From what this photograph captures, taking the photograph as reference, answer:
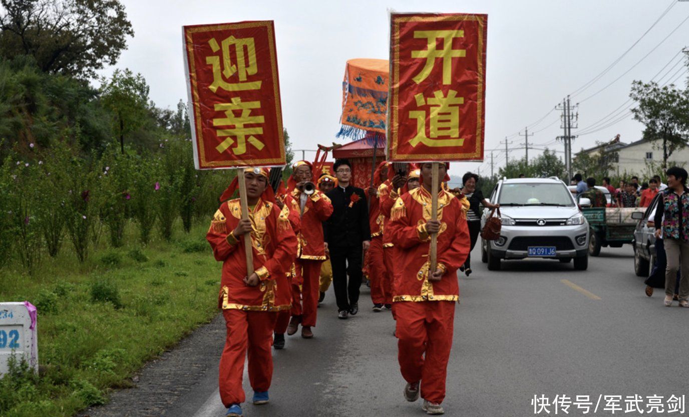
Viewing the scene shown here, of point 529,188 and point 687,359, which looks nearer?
point 687,359

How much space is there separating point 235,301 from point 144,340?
296 centimetres

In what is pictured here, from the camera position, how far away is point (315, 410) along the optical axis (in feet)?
21.5

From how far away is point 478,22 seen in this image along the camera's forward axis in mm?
6926

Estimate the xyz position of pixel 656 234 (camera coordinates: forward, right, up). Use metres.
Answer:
(12.46, 4.29, -0.35)

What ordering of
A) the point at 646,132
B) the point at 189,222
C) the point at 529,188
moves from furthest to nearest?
the point at 646,132, the point at 189,222, the point at 529,188

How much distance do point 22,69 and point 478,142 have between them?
36.9 metres

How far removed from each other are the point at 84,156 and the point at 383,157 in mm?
17758

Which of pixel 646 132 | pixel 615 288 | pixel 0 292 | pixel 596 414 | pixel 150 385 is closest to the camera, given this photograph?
pixel 596 414

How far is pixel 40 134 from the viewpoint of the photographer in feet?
113

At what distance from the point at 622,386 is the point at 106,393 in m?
4.09

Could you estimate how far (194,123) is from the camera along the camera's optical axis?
6.92m

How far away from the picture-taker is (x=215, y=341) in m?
9.80

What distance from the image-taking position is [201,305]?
12.1m

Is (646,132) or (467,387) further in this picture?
(646,132)

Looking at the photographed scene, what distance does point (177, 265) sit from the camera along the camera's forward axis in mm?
17047

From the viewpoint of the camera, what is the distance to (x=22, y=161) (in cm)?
1549

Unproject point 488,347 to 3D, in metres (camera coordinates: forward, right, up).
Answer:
(9.20, 1.46, -1.40)

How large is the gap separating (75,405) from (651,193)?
17.7m

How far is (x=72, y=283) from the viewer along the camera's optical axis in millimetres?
13078

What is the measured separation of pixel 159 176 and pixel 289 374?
1393 cm

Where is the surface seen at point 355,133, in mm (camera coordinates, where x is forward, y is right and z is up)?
(13797, 171, 1138)

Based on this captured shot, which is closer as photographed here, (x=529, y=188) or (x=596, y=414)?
(x=596, y=414)
